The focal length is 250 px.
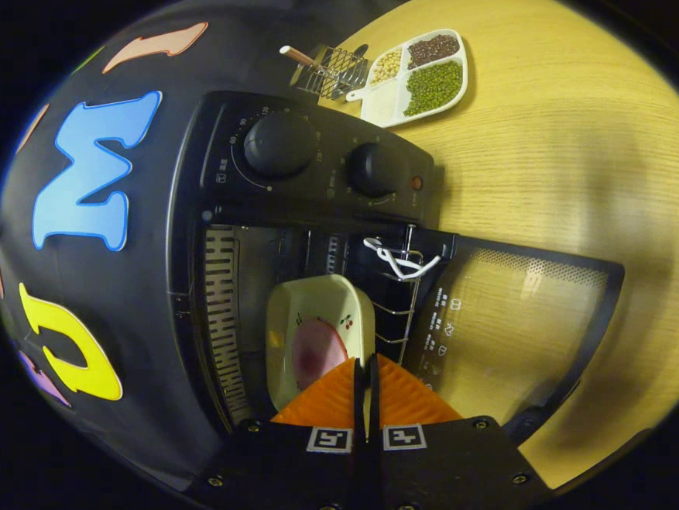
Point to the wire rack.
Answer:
(399, 313)

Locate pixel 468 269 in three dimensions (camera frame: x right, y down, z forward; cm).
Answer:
(9.2, 1.2, 16.1)

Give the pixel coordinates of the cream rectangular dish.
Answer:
(318, 308)

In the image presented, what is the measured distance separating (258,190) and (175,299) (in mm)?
79

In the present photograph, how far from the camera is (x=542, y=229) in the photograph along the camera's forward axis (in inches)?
4.56

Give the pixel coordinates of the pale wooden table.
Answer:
(561,126)

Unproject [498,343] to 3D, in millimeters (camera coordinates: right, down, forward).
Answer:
(108, 70, 135)

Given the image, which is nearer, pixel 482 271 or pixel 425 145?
pixel 482 271

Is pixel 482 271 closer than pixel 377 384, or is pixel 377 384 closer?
pixel 377 384

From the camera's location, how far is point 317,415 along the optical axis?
0.08 m

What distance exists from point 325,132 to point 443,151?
0.370 ft

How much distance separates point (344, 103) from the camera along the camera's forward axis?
0.962 ft

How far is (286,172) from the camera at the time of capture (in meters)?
0.12

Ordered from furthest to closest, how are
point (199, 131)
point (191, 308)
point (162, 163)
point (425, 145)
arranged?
point (162, 163), point (425, 145), point (191, 308), point (199, 131)

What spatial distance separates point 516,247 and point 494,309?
0.05 metres

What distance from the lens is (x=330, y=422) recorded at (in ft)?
0.25

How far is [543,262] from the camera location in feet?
0.38

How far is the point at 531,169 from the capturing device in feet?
0.39

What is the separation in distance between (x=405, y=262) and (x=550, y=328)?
0.11 metres

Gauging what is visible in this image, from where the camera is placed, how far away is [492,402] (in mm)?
128
